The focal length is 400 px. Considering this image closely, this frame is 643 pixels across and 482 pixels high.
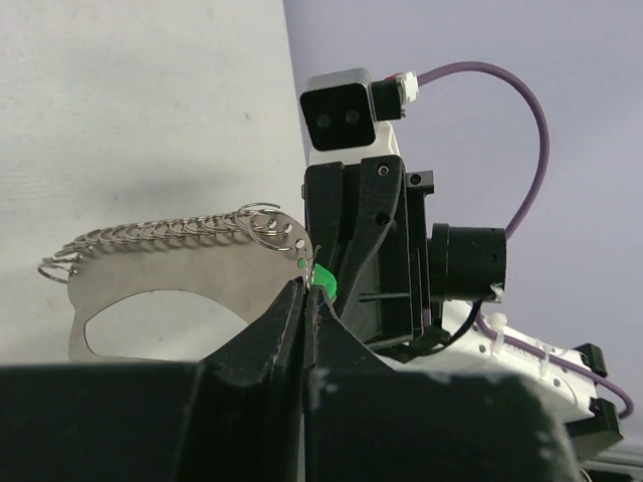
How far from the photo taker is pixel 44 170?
32.0 centimetres

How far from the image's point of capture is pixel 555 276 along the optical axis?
67.2 cm

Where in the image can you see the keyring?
(255,229)

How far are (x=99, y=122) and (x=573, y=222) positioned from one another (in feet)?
2.273

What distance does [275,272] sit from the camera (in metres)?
0.168

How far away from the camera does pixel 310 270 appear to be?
6.37 inches

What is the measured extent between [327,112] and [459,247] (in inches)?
5.26

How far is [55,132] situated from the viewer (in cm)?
33.0

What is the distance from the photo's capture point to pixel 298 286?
136 mm

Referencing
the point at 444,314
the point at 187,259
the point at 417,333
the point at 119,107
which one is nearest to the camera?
the point at 187,259

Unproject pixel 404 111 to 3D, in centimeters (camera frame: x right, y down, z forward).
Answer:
(5.2, -8.2, 24.1)

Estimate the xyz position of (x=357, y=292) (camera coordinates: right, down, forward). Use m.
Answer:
(0.017, 0.021, 0.179)

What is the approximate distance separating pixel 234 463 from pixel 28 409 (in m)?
0.025

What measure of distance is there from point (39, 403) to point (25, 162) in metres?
0.355

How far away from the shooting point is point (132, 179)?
39.7cm

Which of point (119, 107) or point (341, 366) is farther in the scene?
point (119, 107)

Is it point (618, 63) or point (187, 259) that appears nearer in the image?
point (187, 259)

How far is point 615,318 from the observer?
0.649 m
